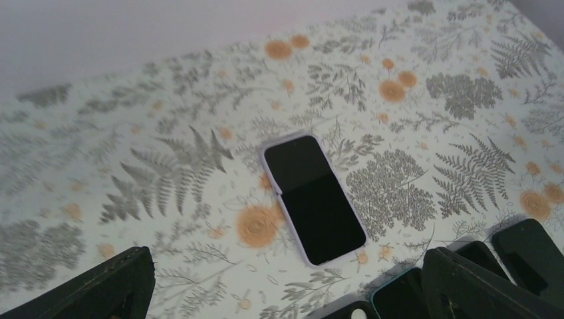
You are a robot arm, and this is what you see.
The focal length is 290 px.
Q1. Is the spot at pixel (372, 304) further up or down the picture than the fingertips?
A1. down

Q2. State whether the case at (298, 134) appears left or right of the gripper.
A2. right

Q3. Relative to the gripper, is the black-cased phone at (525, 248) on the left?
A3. no

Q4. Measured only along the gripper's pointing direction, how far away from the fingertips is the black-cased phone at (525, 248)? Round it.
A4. around 19 cm

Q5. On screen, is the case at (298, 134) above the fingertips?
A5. yes

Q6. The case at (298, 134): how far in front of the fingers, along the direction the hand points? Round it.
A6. around 28 cm

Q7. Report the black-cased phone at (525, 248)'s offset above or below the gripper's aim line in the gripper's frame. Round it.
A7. down: 17 cm

